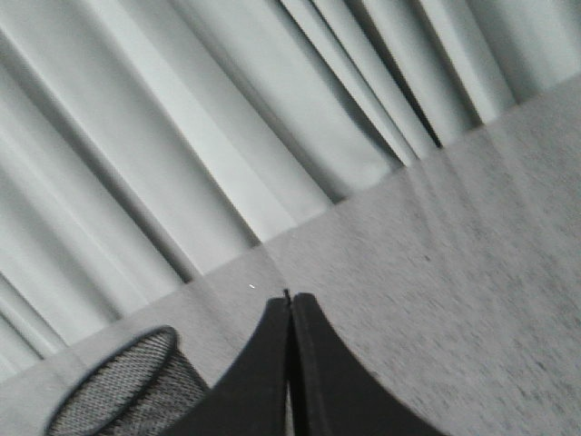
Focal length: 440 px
The straight-line distance between the surface at <287, 53> and the surface at <239, 340> is 38.8 cm.
From where the picture was taken, the surface at <287, 53> is about 61.4 cm away.
The surface at <239, 340> sits 44.1 cm from the camera.
The distance between the lens and the surface at <379, 146> is 64.9 cm.
The range from the camera to the surface at <526, 370> is 22.5 cm.
